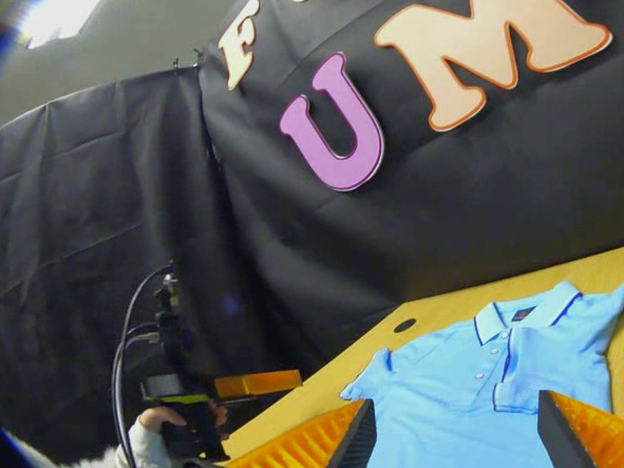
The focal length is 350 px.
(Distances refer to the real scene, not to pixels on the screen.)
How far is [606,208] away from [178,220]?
110.3cm

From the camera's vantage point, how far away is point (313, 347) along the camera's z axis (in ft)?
3.448

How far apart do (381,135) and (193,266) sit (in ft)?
2.265

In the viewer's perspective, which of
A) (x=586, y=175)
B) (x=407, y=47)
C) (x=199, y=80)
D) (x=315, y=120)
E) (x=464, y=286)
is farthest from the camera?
(x=199, y=80)

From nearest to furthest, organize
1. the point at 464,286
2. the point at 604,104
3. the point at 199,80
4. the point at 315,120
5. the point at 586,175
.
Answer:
the point at 604,104, the point at 586,175, the point at 464,286, the point at 315,120, the point at 199,80

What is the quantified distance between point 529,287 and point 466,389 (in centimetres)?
27.3

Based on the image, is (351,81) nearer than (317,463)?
No

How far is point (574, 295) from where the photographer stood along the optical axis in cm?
32.9

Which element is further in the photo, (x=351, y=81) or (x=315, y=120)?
(x=315, y=120)

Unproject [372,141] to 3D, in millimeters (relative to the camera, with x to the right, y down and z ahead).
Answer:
(114, -220, 676)

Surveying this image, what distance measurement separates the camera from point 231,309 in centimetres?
99.7

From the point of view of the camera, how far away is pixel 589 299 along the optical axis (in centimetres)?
31.0

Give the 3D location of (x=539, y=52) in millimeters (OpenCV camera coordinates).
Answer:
(316, -350, 375)

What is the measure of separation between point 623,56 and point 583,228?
347 mm

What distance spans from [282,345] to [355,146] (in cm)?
70.3

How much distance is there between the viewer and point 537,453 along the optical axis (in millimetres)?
160

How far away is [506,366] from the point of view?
29.1cm

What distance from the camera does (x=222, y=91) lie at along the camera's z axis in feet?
3.511

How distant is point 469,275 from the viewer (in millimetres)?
629

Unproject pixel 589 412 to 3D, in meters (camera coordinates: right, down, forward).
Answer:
(0.094, 0.078, 0.075)

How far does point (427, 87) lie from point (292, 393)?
71.8 cm

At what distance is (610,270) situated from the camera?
0.337 m

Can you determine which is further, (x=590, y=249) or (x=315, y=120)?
(x=315, y=120)
